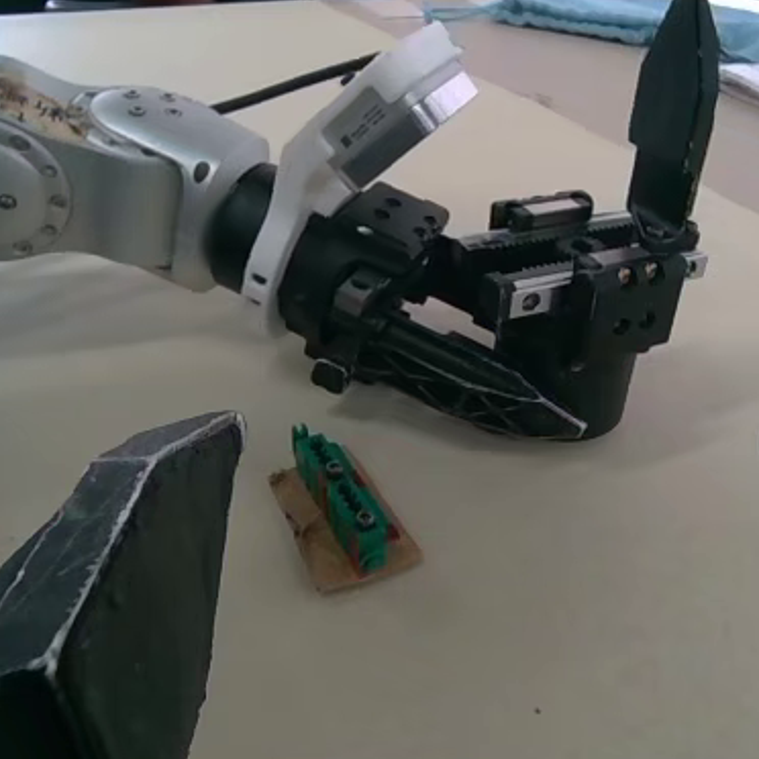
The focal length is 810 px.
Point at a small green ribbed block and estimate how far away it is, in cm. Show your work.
Pixel: (349, 507)
Opposite edges: (320, 508), (364, 482)
Span in pixels = sqrt((364 - 320)**2 + (508 - 482)**2) = 51 px
Real span ~ 1.4 cm
Depth = focal length * real span / span in pixels = 810 * 1.4 / 51 = 22.2 cm
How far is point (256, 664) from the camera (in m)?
0.19
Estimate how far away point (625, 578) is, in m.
0.22
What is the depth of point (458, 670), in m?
0.19
